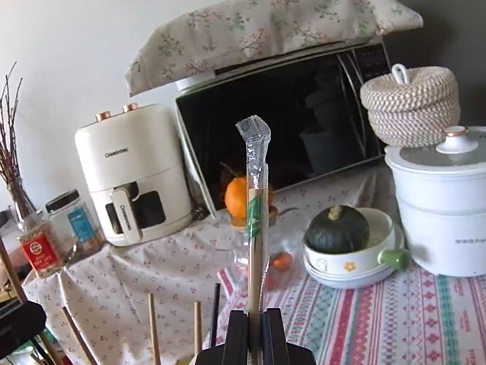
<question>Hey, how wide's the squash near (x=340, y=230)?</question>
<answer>10.2 cm</answer>
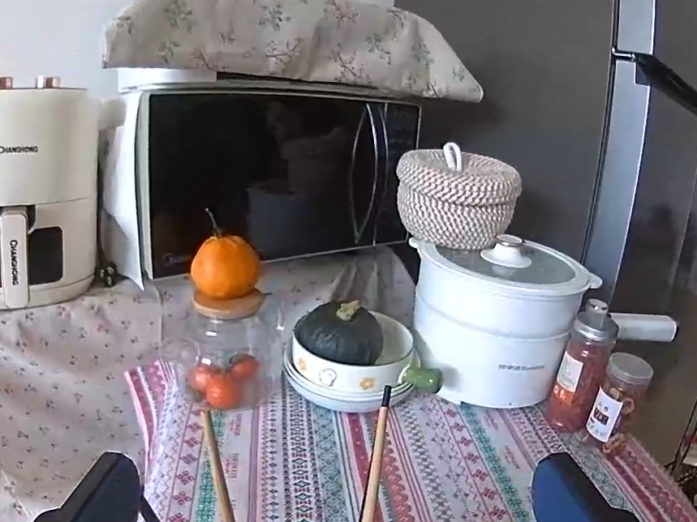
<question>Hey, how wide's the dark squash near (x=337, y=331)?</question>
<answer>10.5 cm</answer>
